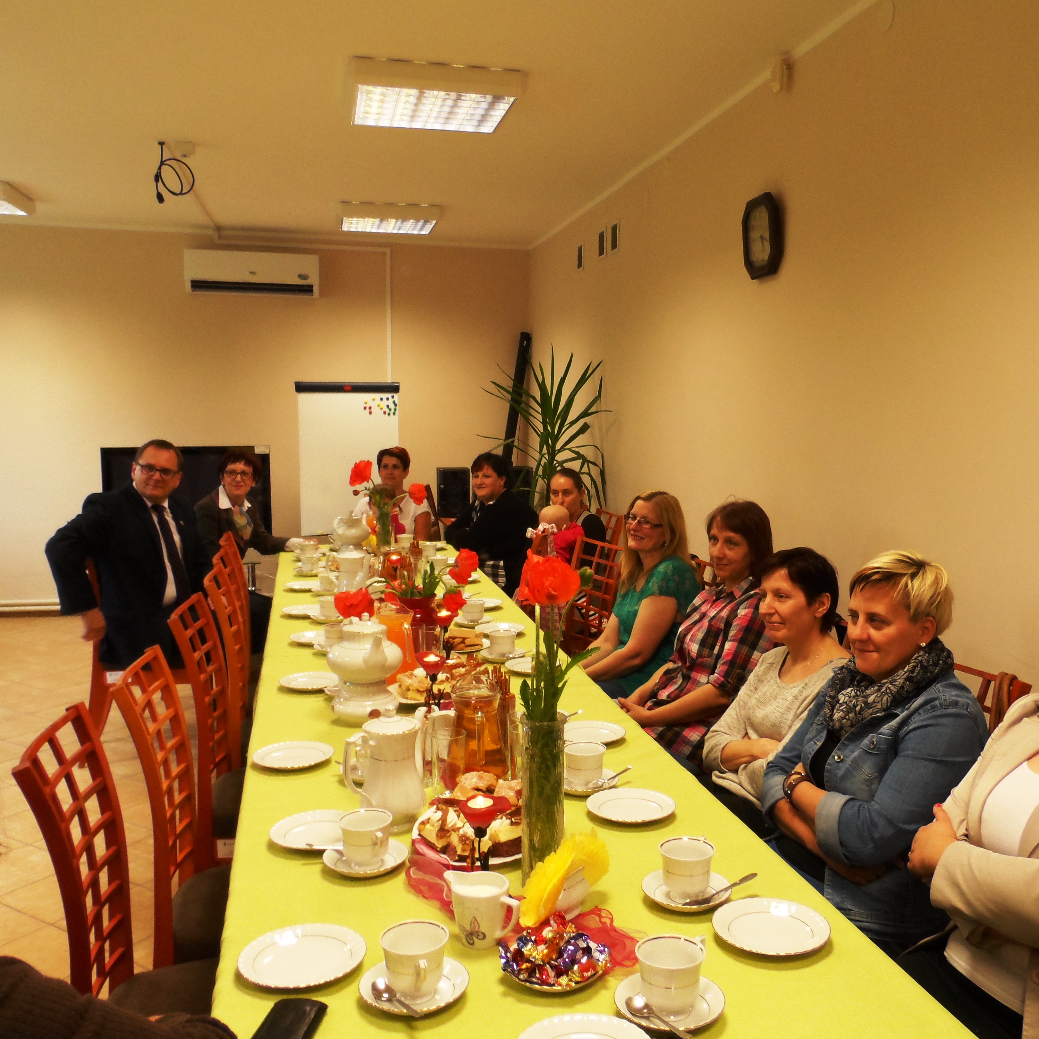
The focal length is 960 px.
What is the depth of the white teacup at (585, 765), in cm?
191.5
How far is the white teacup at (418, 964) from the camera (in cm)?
122.6
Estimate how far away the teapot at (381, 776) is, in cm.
174.7
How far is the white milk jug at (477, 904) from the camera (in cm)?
137.2
